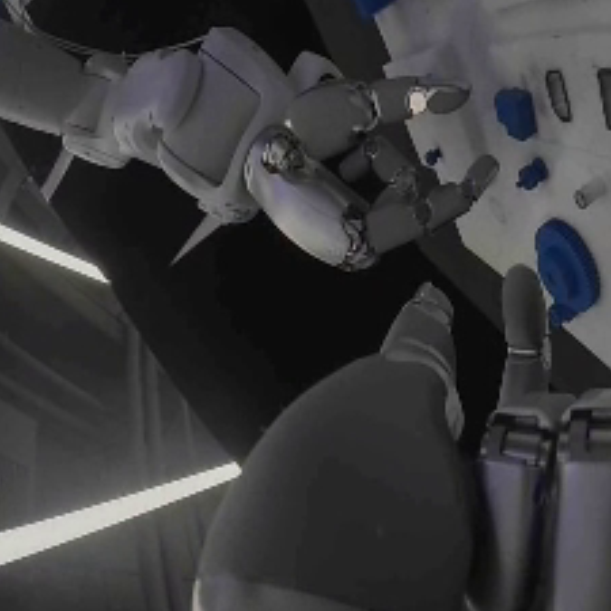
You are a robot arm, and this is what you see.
Pixel (x=161, y=291) — depth (cm)?
=> 154.2 centimeters.
Distance from pixel (x=517, y=1) to pixel (x=161, y=291) (cm)?
=> 156.3 centimeters.
closer to camera: pixel (x=563, y=188) or pixel (x=137, y=283)?
=> Pixel (x=563, y=188).
Pick the nearer of pixel (x=175, y=286) and pixel (x=517, y=1).
=> Pixel (x=517, y=1).
Which is further off, pixel (x=604, y=50) or pixel (x=490, y=20)?
=> Pixel (x=490, y=20).
Could you work out the distance between pixel (x=563, y=188) and pixel (x=490, y=20) (cm)?
=> 9.8 centimeters.
